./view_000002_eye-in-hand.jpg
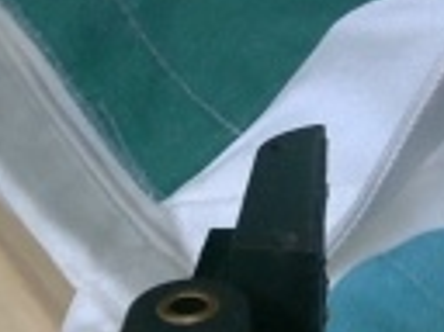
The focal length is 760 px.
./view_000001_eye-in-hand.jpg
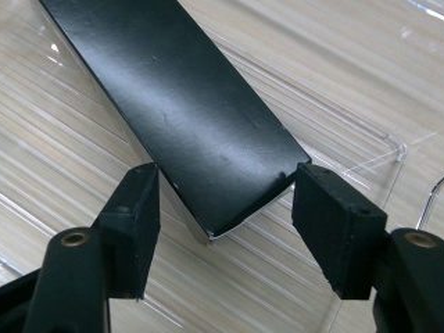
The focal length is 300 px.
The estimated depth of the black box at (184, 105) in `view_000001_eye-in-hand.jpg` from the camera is 0.115 metres.
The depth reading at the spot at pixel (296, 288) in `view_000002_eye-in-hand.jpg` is 0.076 metres.
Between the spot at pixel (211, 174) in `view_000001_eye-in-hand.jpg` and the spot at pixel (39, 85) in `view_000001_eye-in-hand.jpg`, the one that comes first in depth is the spot at pixel (211, 174) in `view_000001_eye-in-hand.jpg`.
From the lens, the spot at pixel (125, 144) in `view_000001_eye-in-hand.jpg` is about 0.168 metres away.
